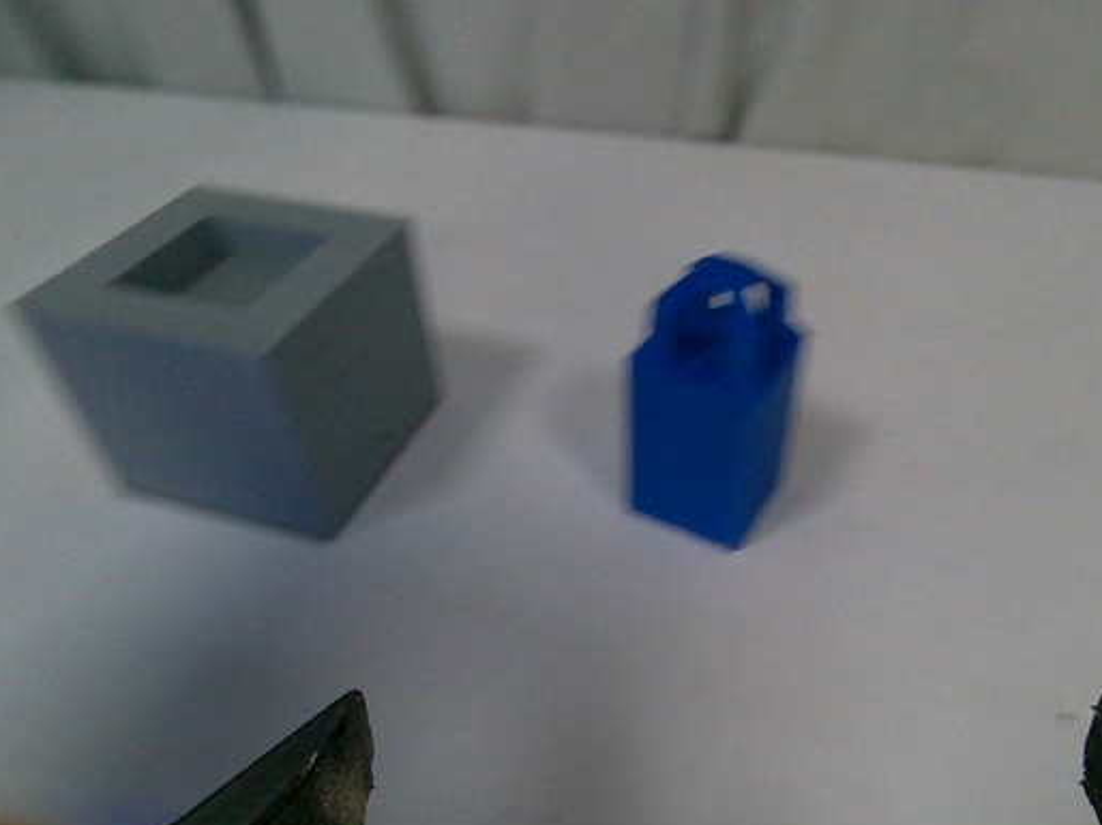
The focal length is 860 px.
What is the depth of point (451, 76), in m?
0.54
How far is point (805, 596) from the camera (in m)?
0.29
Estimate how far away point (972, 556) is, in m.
0.30
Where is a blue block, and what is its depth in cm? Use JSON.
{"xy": [712, 376], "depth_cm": 26.3}
